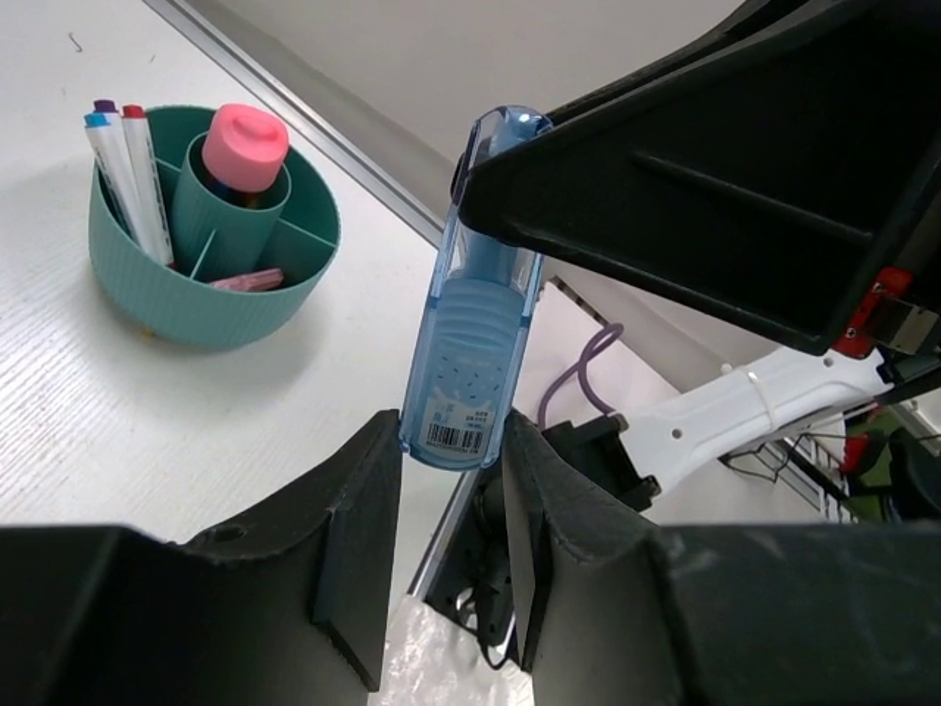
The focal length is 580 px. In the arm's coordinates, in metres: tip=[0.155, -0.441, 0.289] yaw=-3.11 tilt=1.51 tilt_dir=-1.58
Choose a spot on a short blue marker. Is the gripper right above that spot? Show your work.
Short blue marker: at (478, 339)
Going straight down, the gripper lands at: (452, 424)
Offset right in the image ≈ -0.008 m (as if seen from straight overhead; perspective puts the point's pixel right of the landing spot)
Offset up in the image ≈ 0.008 m
Image right, in the arm's axes = (cos(yaw), sin(yaw)) = (cos(-3.11), sin(-3.11)) = (-1.000, -0.032)
Image up, in the arm's axes = (-sin(yaw), cos(yaw)) = (0.032, -1.000)
Move = offset right × image right + offset up × image up = -0.008 × (-1.000, -0.032) + 0.008 × (0.032, -1.000) = (0.008, -0.008) m
New position = tip + move = (0.155, -0.441) + (0.008, -0.008) = (0.163, -0.449) m
Length of the move = √(0.008² + (-0.008)²) = 0.011 m
Lined up (within 0.02 m)? 0.011 < 0.02, so yes
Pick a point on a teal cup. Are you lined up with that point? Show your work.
Teal cup: at (177, 306)
Going straight down, the gripper lands at: (452, 424)
Offset right in the image ≈ -0.074 m
Offset up in the image ≈ 0.151 m
Image right, in the arm's axes = (cos(yaw), sin(yaw)) = (cos(-3.11), sin(-3.11)) = (-1.000, -0.032)
Image up, in the arm's axes = (-sin(yaw), cos(yaw)) = (0.032, -1.000)
Move = offset right × image right + offset up × image up = -0.074 × (-1.000, -0.032) + 0.151 × (0.032, -1.000) = (0.079, -0.149) m
New position = tip + move = (0.155, -0.441) + (0.079, -0.149) = (0.234, -0.590) m
Length of the move = √(0.079² + (-0.149)²) = 0.169 m
Lined up (within 0.02 m)? 0.169 ≥ 0.02, so no
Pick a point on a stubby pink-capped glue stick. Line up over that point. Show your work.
Stubby pink-capped glue stick: at (243, 147)
Going straight down, the gripper lands at: (452, 424)
Offset right in the image ≈ -0.070 m
Offset up in the image ≈ 0.205 m
Image right, in the arm's axes = (cos(yaw), sin(yaw)) = (cos(-3.11), sin(-3.11)) = (-1.000, -0.032)
Image up, in the arm's axes = (-sin(yaw), cos(yaw)) = (0.032, -1.000)
Move = offset right × image right + offset up × image up = -0.070 × (-1.000, -0.032) + 0.205 × (0.032, -1.000) = (0.077, -0.203) m
New position = tip + move = (0.155, -0.441) + (0.077, -0.203) = (0.232, -0.644) m
Length of the move = √(0.077² + (-0.203)²) = 0.217 m
Lined up to begin with (within 0.02 m)? 0.217 ≥ 0.02, so no
